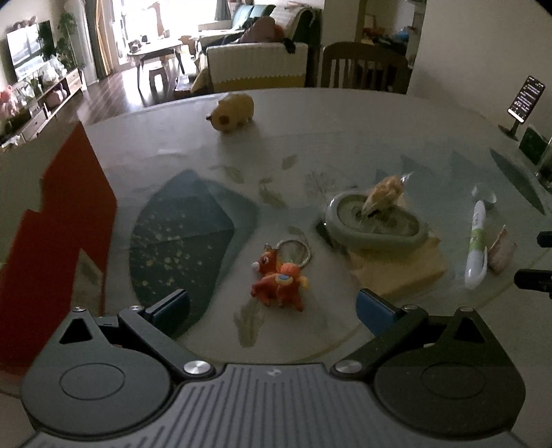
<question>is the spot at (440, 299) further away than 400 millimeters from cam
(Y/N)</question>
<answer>N</answer>
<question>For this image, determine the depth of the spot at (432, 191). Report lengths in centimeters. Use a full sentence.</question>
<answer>The depth of the spot at (432, 191) is 28 centimeters.</answer>
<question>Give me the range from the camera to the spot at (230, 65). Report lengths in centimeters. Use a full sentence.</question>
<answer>The z-distance from the camera to the spot at (230, 65) is 148 centimeters.</answer>
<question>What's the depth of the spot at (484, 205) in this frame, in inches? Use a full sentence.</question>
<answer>The distance between the lens and the spot at (484, 205) is 10 inches.</answer>
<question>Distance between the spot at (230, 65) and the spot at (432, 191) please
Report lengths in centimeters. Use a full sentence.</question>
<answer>The vector from the spot at (230, 65) to the spot at (432, 191) has a length of 167 centimeters.</answer>
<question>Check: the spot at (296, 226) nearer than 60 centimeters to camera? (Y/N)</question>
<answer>Y</answer>
